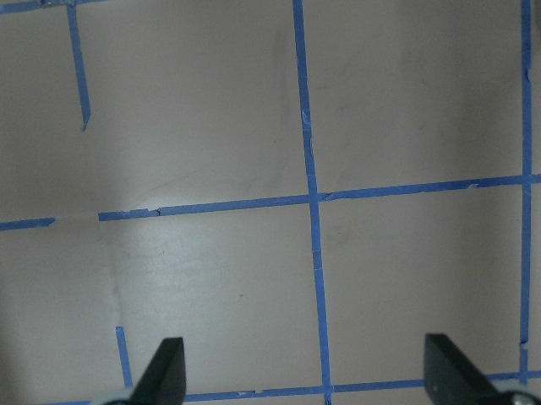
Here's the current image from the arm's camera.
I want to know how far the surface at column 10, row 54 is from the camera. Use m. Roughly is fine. It's 0.43 metres away.
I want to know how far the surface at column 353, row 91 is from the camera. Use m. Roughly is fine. It's 0.43 metres away.
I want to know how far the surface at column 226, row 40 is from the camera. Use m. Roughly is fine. It's 0.42 metres away.
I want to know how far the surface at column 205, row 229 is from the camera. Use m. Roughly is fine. It's 0.46 metres away.
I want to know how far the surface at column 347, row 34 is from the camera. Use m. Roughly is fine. It's 0.42 metres away.
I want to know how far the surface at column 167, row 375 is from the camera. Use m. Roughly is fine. It's 0.12 metres away.
